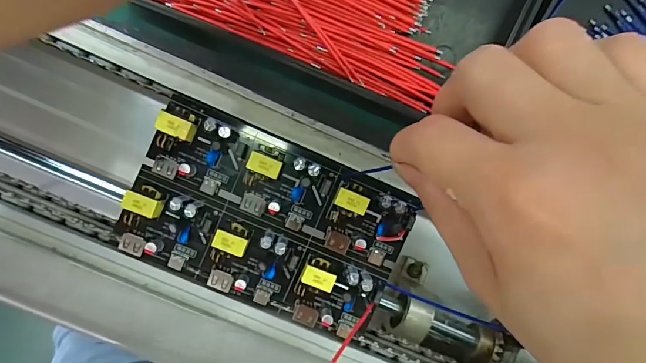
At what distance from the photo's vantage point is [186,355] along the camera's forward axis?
0.204 meters

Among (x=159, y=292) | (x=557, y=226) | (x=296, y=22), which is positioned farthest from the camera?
(x=159, y=292)

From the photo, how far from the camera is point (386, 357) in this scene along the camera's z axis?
0.734 feet

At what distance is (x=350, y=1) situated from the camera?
0.591ft

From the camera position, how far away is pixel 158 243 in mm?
213

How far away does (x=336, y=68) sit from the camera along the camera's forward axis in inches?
7.48

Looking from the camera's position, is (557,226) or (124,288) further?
(124,288)

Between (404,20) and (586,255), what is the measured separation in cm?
13.5

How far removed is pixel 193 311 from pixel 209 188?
2.68 inches

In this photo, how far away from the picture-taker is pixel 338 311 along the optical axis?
0.723 feet

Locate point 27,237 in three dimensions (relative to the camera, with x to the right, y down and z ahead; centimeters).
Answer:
(-15.9, 3.0, 20.2)

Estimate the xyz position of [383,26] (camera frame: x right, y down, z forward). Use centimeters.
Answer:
(3.0, -7.7, 18.6)

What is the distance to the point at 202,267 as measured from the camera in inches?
8.46

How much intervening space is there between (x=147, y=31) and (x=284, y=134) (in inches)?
3.49

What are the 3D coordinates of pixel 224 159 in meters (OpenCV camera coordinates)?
(-0.057, -0.013, 0.215)

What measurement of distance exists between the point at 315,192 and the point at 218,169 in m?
0.057

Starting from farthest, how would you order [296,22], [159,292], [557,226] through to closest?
[159,292] > [296,22] > [557,226]

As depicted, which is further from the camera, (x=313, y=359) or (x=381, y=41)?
(x=313, y=359)

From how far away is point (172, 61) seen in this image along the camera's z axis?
0.202 meters

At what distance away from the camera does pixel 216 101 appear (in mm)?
208

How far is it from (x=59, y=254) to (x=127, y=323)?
0.053 metres

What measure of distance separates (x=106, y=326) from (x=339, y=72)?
18.4cm
